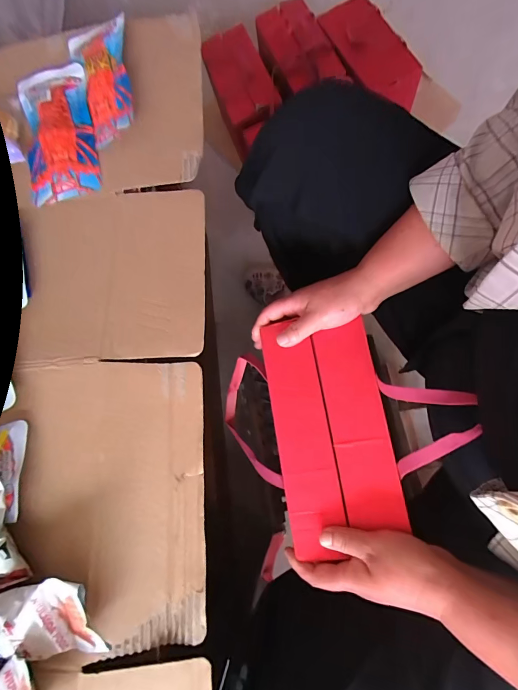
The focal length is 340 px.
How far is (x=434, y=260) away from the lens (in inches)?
13.87

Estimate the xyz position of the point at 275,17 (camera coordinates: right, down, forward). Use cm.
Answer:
(3.9, -75.8, 79.3)

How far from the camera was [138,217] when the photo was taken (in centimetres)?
42.9

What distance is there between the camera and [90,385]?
0.370 m

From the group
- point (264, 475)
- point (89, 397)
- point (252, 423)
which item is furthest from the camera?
point (252, 423)

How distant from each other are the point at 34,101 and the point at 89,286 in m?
0.292

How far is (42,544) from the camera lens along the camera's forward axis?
0.333 m

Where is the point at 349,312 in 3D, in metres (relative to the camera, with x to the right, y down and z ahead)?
(0.101, -0.036, 0.379)

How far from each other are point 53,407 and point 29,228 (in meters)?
0.249

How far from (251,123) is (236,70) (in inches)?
5.50

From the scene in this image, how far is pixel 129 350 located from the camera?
382 mm

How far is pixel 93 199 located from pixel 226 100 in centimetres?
51.6

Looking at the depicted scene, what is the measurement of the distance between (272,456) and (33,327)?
0.378 metres

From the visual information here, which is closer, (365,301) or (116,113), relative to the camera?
(365,301)

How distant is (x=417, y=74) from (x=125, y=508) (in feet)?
3.115

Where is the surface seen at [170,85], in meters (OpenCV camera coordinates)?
(-0.124, -0.362, 0.478)

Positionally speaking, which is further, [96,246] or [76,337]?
[96,246]

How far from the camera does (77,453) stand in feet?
1.167

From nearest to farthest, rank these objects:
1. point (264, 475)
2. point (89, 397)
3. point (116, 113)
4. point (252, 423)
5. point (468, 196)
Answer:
point (468, 196) → point (89, 397) → point (264, 475) → point (116, 113) → point (252, 423)

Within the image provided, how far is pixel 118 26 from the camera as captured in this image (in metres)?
0.470

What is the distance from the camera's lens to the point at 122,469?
0.356 m

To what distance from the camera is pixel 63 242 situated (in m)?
0.436
